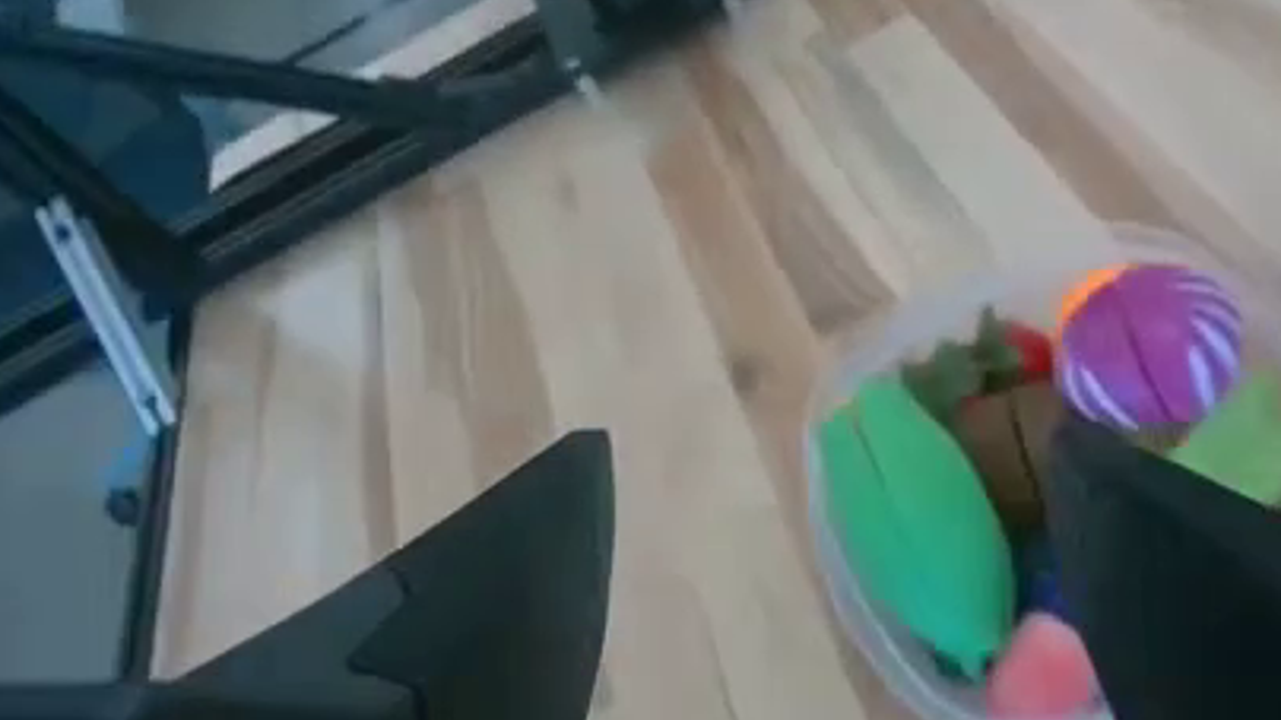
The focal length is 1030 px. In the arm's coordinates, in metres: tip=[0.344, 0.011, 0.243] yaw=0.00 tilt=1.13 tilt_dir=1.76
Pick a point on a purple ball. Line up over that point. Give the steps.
Purple ball: pixel (1152, 340)
Where the gripper would land: below the picture
Error right in the picture ≈ 0.054 m
Error up in the picture ≈ 0.132 m
Picture right, in the arm's axes = (cos(yaw), sin(yaw)) = (cos(0.00), sin(0.00)) = (1.000, 0.000)
Picture up, in the arm's axes = (-sin(yaw), cos(yaw)) = (0.000, 1.000)
Move = error right × picture right + error up × picture up = 0.054 × (1.000, 0.000) + 0.132 × (0.000, 1.000) = (0.054, 0.132) m
Target = tip + move = (0.344, 0.011) + (0.054, 0.132) = (0.398, 0.143) m
Length of the move = √(0.054² + 0.132²) = 0.143 m
Lined up already (within 0.02 m)? 0.143 ≥ 0.02, so no
